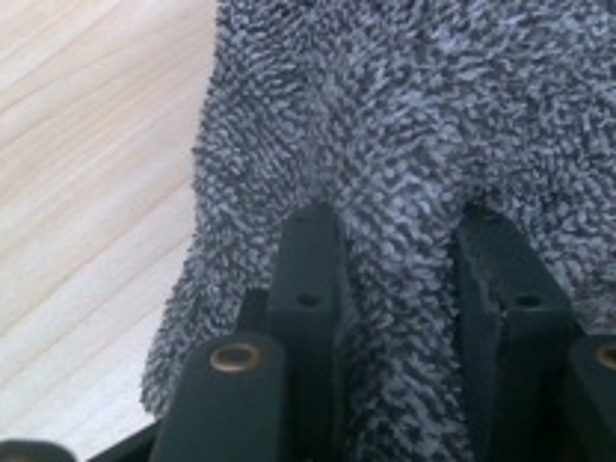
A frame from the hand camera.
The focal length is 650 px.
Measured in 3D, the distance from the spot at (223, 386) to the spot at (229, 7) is 0.08m.
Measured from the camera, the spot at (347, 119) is 0.10m away.
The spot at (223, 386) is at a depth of 0.07m.
